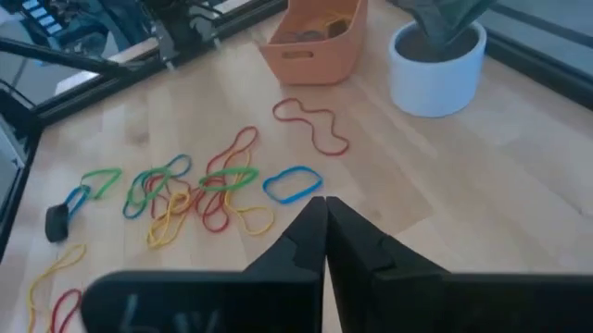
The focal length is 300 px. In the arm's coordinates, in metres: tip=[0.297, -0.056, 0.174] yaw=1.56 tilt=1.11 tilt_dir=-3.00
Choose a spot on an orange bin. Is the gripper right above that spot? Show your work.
Orange bin: at (316, 61)
Where the gripper would land: below the image
Error right in the image: about -0.018 m
Error up in the image: about 0.314 m
Image right, in the arm's axes = (cos(yaw), sin(yaw)) = (cos(1.56), sin(1.56)) = (0.011, 1.000)
Image up, in the arm's axes = (-sin(yaw), cos(yaw)) = (-1.000, 0.011)
Move = error right * image right + error up * image up = -0.018 * (0.011, 1.000) + 0.314 * (-1.000, 0.011) = (-0.314, -0.015) m
Target = tip + move = (0.297, -0.056) + (-0.314, -0.015) = (-0.017, -0.071) m
Distance to move = sqrt((-0.314)^2 + (-0.015)^2) = 0.314 m
Lined up (within 0.02 m)? 0.314 >= 0.02, so no
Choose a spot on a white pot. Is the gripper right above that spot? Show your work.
White pot: at (433, 86)
Where the gripper would land: below the image
Error right in the image: about 0.105 m
Error up in the image: about 0.220 m
Image right, in the arm's axes = (cos(yaw), sin(yaw)) = (cos(1.56), sin(1.56)) = (0.011, 1.000)
Image up, in the arm's axes = (-sin(yaw), cos(yaw)) = (-1.000, 0.011)
Move = error right * image right + error up * image up = 0.105 * (0.011, 1.000) + 0.220 * (-1.000, 0.011) = (-0.219, 0.107) m
Target = tip + move = (0.297, -0.056) + (-0.219, 0.107) = (0.078, 0.051) m
Distance to move = sqrt((-0.219)^2 + 0.107^2) = 0.244 m
Lined up (within 0.02 m)? 0.244 >= 0.02, so no
